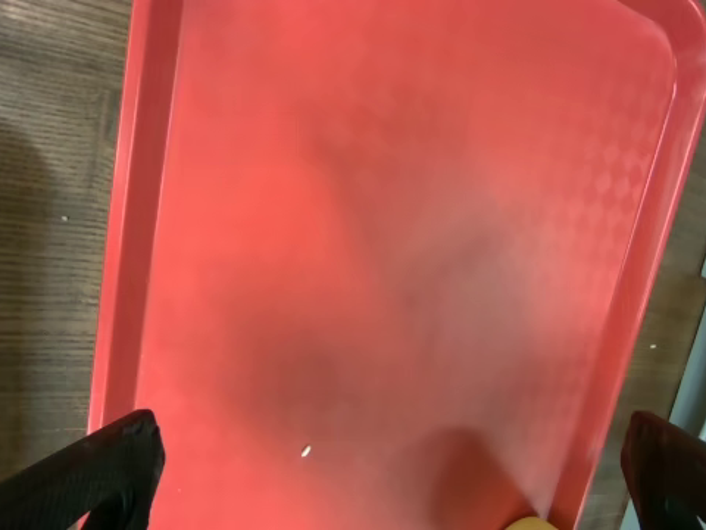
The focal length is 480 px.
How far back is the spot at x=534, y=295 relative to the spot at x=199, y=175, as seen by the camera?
81 mm
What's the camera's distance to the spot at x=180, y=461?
217 mm
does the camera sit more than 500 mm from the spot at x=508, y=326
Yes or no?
no
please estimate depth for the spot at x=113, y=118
180 mm
